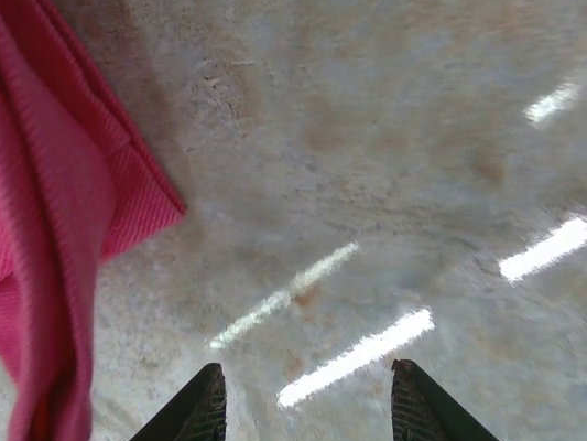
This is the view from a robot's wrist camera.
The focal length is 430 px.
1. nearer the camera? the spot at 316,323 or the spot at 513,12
spot at 513,12
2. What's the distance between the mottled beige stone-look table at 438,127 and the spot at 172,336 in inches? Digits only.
3.9
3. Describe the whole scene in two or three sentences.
A pinkish-red piece of fabric with a ribbed edge lies along the left side of a mottled grey-beige, stone-like surface. Bright streaks of reflected light show on the shiny surface. Two dark gripper fingers stick up from the bottom edge, with nothing held between them.
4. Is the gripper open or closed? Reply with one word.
Open
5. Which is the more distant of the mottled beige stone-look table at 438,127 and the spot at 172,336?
spot at 172,336
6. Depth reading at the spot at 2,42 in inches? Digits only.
3.0
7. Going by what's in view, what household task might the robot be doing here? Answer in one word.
Folding
